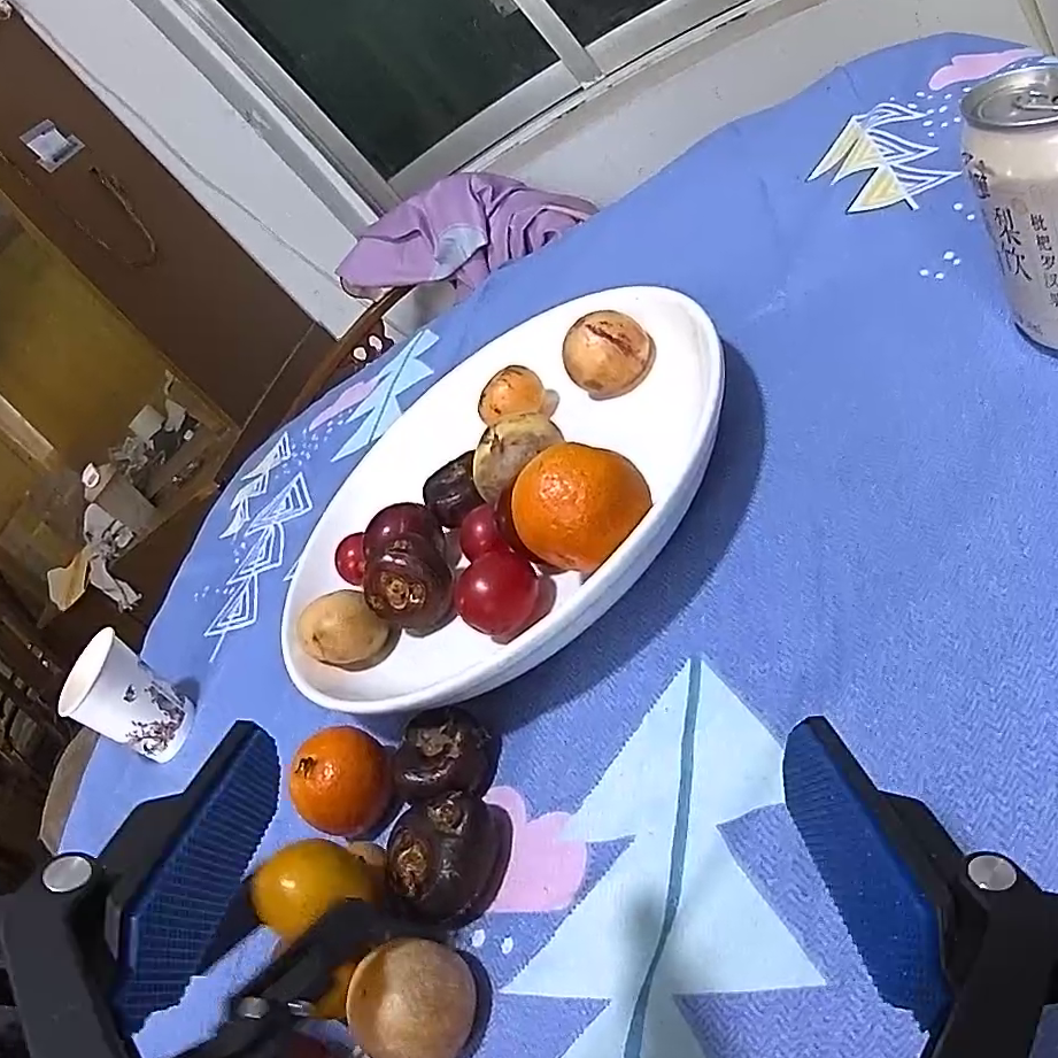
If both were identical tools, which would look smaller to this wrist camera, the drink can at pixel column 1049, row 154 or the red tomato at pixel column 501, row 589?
the red tomato
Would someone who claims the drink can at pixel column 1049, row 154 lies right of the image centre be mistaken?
no
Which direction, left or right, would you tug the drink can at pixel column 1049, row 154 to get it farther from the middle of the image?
right
